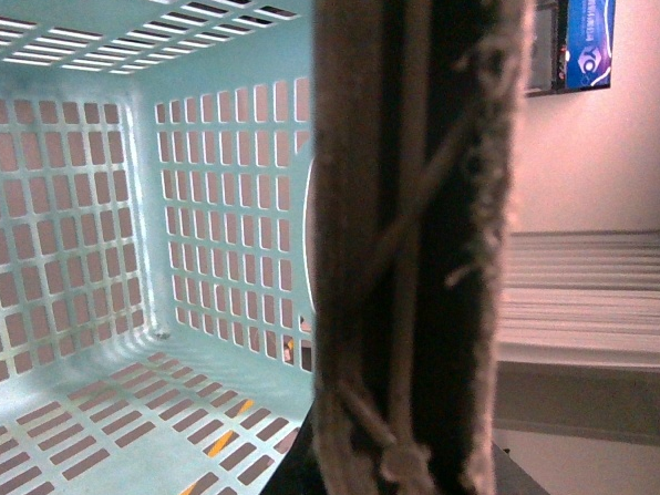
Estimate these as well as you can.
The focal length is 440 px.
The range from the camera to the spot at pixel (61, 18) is 0.194 m.
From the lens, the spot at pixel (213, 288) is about 0.331 m away.
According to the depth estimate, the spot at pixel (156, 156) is 0.323 m from the camera.
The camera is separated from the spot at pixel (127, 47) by 0.244 m.
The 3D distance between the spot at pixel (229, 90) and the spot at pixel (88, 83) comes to 0.099 m.
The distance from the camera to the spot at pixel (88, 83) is 0.288 m.
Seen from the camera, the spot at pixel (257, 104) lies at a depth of 0.267 m.
